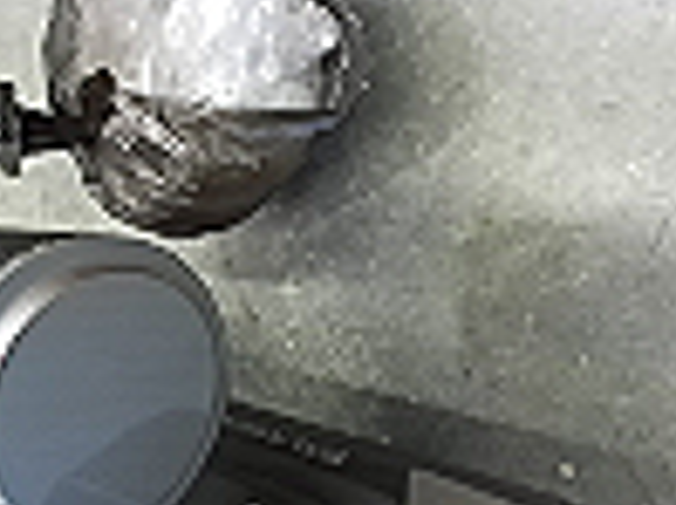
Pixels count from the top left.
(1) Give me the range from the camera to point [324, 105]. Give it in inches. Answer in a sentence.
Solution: The estimated depth of point [324, 105] from the camera is 18.3 inches.
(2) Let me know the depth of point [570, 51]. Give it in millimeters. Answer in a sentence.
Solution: The estimated depth of point [570, 51] from the camera is 438 millimeters.
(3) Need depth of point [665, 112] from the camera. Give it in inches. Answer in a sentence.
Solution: Point [665, 112] has a depth from the camera of 15.8 inches.
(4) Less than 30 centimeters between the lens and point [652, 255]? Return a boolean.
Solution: False
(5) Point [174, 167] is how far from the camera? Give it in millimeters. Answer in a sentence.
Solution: Relative to the camera, point [174, 167] sits at a depth of 484 millimeters.
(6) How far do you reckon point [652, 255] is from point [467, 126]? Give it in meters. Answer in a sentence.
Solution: The segment joining point [652, 255] and point [467, 126] has a length of 0.172 meters.
